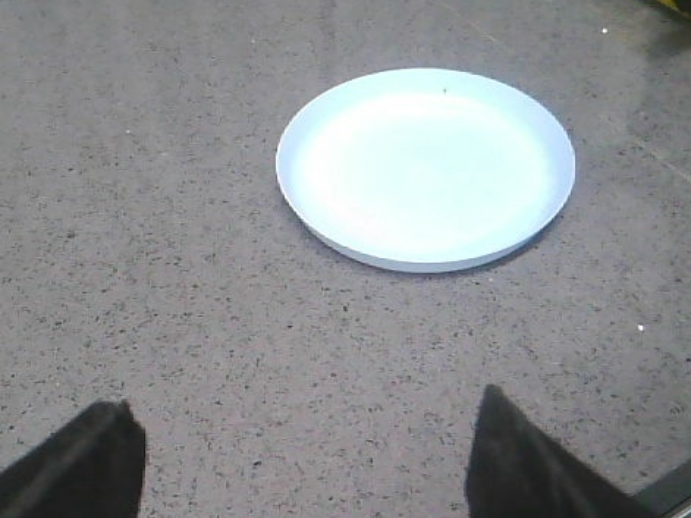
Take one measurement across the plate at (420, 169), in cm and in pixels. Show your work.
Actual span ~ 18.1 cm
Opposite edges: (276, 170), (574, 170)
Apparent span = 574 - 276 = 298 px
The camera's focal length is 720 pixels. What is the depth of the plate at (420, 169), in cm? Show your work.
Depth = focal length * actual span / apparent span = 720 * 18.1 / 298 = 43.7 cm
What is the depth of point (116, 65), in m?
0.57
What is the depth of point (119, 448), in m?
0.10
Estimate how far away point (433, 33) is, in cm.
56.9
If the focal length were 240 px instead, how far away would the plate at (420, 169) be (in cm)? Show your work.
Depth = focal length * actual span / apparent span = 240 * 18.1 / 298 = 14.6 cm
